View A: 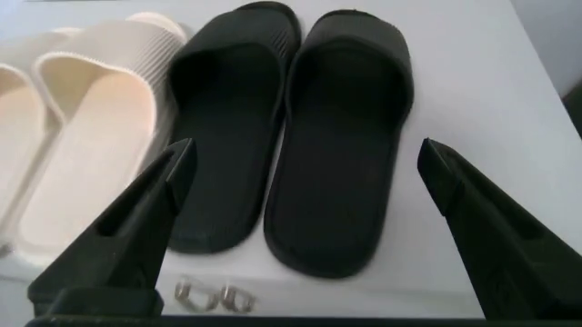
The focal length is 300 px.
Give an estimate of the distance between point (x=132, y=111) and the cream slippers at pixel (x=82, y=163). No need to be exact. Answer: A straight line from point (x=132, y=111) to the cream slippers at pixel (x=82, y=163) would be 55 mm long.
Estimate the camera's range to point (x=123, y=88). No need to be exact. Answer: From the lens, point (x=123, y=88) is about 243 mm away.
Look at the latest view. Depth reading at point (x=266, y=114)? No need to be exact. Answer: Along the camera's viewing axis, point (x=266, y=114) is 260 mm out.
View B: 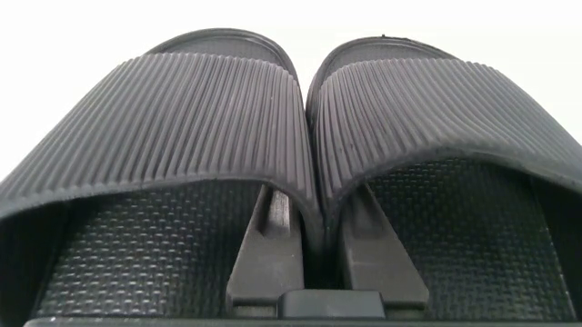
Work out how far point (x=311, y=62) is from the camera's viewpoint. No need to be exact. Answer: By my estimate, point (x=311, y=62) is 250 mm from the camera.
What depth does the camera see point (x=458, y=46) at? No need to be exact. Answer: Looking through the camera, point (x=458, y=46) is about 255 mm away.
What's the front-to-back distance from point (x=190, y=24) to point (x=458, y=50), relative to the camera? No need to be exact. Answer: From the viewpoint, point (x=458, y=50) is farther than point (x=190, y=24) by approximately 34 mm.
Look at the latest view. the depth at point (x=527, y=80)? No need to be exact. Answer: The z-distance from the camera to point (x=527, y=80) is 293 mm.
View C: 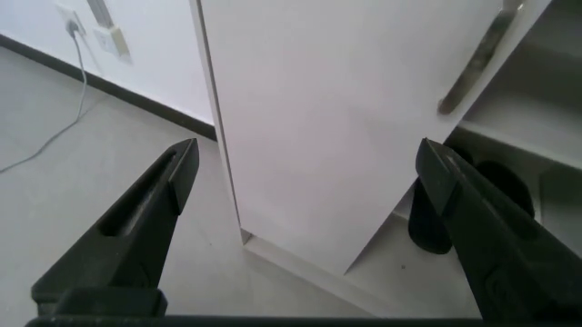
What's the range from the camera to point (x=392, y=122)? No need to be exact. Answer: The distance between the lens and point (x=392, y=122) is 271 mm.
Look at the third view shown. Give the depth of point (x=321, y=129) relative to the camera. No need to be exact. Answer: Looking through the camera, point (x=321, y=129) is about 316 mm away.
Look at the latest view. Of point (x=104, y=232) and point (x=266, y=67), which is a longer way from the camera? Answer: Of point (x=104, y=232) and point (x=266, y=67), the more distant from the viewpoint is point (x=266, y=67).
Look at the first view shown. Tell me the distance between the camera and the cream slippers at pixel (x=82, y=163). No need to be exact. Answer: From where the picture was taken, the cream slippers at pixel (x=82, y=163) are about 226 mm away.
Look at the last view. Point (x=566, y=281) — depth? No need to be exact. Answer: The distance from the camera to point (x=566, y=281) is 67 mm.
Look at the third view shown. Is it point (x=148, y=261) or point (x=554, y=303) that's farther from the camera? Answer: Between point (x=148, y=261) and point (x=554, y=303), the more distant from the lens is point (x=148, y=261).
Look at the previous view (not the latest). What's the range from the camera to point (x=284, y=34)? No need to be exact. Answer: The camera sees point (x=284, y=34) at a depth of 232 mm.
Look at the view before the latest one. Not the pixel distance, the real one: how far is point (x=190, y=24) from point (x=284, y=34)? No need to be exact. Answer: The actual distance between point (x=190, y=24) and point (x=284, y=34) is close to 71 mm.
